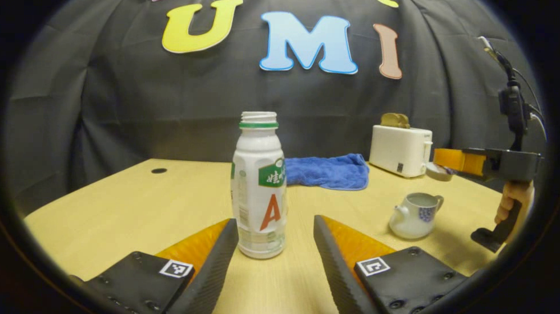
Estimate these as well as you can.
With the gripper opened to 0.04 m, will the bottle fit between the fingers?
(A) Yes (B) No

(B) No

How far from the camera would you say the bottle is?
(A) 0.536 m (B) 0.176 m (C) 0.307 m (D) 0.101 m

(B) 0.176 m

need distance the cloth near x=340, y=172 to the bottle near x=259, y=162
(A) 0.142 m (B) 0.086 m (C) 0.394 m (D) 0.237 m

(C) 0.394 m

